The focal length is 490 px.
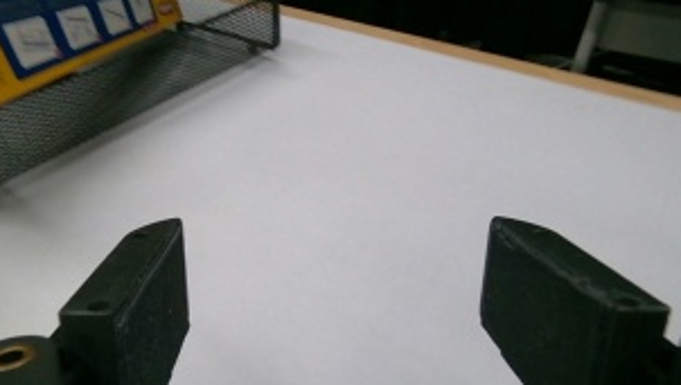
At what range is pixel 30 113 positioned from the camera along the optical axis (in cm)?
29.6

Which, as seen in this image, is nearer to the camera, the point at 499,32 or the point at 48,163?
the point at 48,163

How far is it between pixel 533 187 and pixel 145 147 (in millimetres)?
266

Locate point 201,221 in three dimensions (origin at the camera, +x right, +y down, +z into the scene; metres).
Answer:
(-0.083, 0.018, 0.287)

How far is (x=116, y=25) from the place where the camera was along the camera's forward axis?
0.363 meters

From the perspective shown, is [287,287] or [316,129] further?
[316,129]

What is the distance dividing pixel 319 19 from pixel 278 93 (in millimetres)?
191

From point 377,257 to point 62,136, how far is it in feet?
0.767

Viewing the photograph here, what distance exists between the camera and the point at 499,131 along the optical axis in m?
0.381

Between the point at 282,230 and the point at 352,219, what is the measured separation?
43 mm

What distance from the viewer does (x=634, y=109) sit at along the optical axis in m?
0.410

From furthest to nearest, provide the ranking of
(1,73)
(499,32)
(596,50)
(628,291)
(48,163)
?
(499,32) → (596,50) → (48,163) → (1,73) → (628,291)

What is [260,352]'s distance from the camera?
22.1cm

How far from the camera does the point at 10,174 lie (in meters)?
0.304

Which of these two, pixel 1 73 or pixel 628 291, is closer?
pixel 628 291

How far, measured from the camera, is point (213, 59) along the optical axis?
1.350 feet

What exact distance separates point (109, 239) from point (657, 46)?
1579 millimetres

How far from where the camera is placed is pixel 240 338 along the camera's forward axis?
0.226 meters

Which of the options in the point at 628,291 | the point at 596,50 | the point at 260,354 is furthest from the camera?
the point at 596,50

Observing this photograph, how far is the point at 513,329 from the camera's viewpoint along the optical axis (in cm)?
9.3

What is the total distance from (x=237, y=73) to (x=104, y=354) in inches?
16.38

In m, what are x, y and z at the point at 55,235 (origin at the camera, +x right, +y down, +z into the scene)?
(-0.167, 0.025, 0.270)

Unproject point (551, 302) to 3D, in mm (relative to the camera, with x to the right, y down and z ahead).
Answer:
(34, 18, 83)
